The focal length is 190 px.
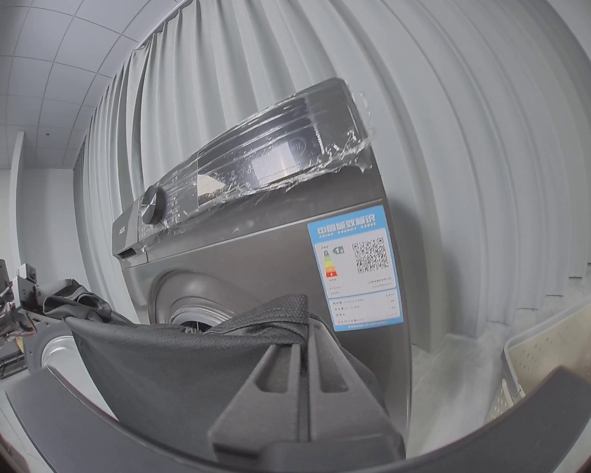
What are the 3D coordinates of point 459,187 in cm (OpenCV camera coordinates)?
(60.6, -17.0, 53.0)

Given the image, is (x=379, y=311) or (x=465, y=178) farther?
(x=465, y=178)

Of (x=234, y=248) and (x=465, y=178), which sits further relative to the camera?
(x=465, y=178)

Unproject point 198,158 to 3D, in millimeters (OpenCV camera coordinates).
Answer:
(-122, -96, 205)

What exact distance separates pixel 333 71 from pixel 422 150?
0.488 meters

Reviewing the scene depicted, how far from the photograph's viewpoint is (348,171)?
14.4 centimetres

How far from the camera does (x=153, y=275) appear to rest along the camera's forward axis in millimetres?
292

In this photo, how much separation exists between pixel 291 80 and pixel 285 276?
2.890 feet

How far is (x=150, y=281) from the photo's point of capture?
0.302 meters

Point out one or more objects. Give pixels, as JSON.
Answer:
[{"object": "garment", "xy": [171, 378]}]

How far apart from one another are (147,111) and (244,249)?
62.24 inches

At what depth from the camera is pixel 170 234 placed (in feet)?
0.779

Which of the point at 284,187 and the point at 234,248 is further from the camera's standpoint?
the point at 234,248

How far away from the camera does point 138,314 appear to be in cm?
38.2

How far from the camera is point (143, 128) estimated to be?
98.2 cm

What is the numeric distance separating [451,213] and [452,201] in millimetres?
47

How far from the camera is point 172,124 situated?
90.6 centimetres

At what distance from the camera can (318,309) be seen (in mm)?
178
